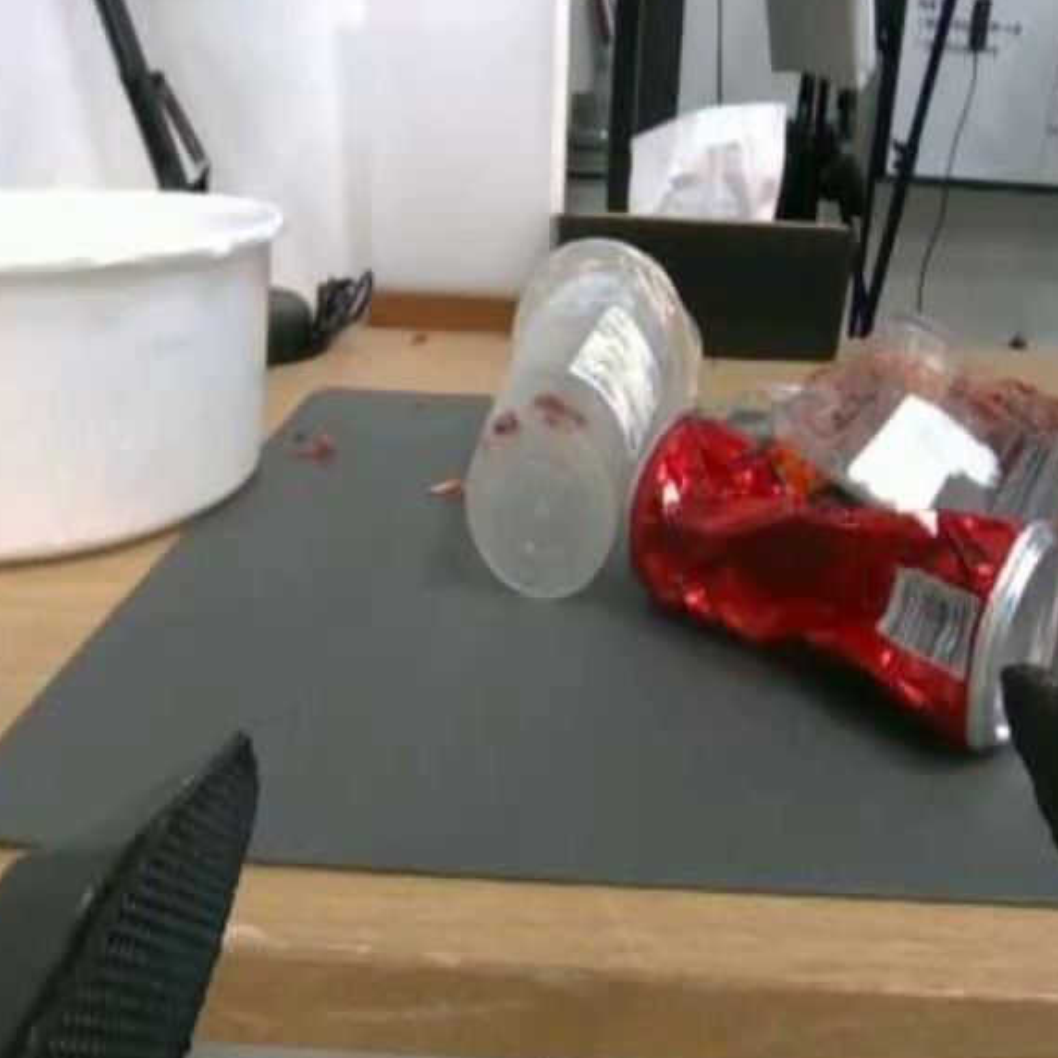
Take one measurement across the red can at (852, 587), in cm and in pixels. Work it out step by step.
Actual size ≈ 13.9 cm
Edge pixels: (631, 518), (1053, 650)
Size in the image = √((1053 − 631)² + (650 − 518)²) = 442 px
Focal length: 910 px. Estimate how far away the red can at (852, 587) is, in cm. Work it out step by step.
Depth = focal length × actual size / size in the image = 910 × 13.9 / 442 = 28.6 cm
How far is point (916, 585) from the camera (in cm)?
27.2
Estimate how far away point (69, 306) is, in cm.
31.9
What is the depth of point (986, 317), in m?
2.76
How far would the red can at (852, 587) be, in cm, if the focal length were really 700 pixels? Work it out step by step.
Depth = focal length × actual size / size in the image = 700 × 13.9 / 442 = 22.0 cm
